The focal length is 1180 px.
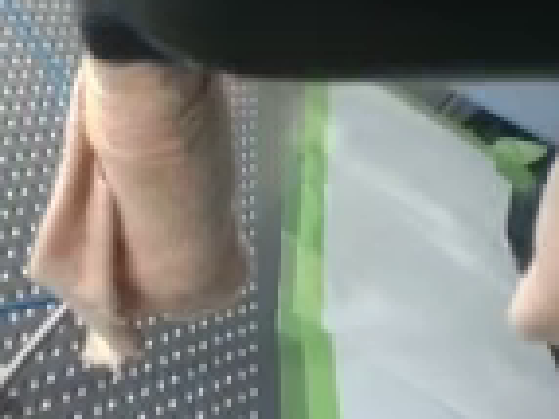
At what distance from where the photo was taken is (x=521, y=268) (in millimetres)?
1168

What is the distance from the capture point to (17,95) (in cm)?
84.0

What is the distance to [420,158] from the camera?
118.7 centimetres

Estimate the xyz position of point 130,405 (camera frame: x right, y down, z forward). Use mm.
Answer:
(-87, 115, 705)

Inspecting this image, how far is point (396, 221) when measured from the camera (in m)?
1.067

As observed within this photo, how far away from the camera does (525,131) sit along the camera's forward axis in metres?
1.328

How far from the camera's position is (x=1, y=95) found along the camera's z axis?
2.714 ft

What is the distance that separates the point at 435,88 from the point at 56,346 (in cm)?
70.3

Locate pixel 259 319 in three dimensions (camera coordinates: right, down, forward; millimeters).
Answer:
(-14, 77, 835)

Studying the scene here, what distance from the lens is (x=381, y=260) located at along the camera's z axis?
1.004 metres

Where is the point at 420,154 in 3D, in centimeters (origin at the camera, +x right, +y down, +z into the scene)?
(14.2, -5.5, 119.2)

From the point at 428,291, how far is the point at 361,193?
0.359 feet

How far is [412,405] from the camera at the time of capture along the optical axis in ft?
2.914

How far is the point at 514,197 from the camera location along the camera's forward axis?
127.3cm
